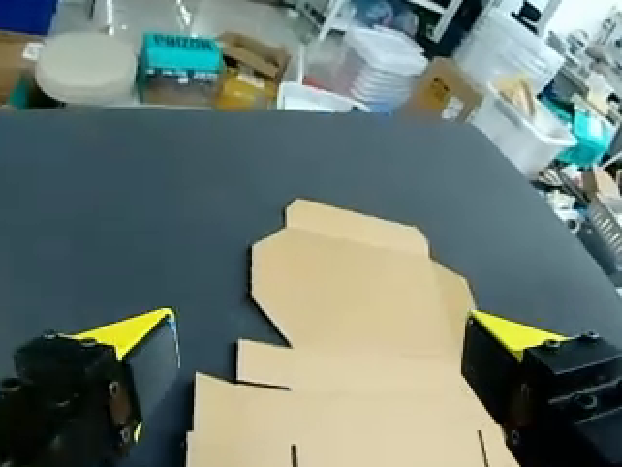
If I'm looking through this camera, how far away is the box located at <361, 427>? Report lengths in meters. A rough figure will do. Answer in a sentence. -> In this image, the depth of the box located at <361, 427> is roughly 0.31 m.
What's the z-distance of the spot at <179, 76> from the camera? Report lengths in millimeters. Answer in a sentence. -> The range from the camera to the spot at <179, 76> is 1613 mm.
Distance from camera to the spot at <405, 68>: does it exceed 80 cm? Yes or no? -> Yes.
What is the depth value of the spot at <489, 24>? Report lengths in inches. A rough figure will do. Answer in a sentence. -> Relative to the camera, the spot at <489, 24> sits at a depth of 66 in.
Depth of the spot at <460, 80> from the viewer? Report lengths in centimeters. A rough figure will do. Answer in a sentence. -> In camera coordinates, the spot at <460, 80> has a depth of 179 cm.
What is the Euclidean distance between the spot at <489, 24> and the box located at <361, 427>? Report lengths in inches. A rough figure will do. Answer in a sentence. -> The segment joining the spot at <489, 24> and the box located at <361, 427> has a length of 78 in.
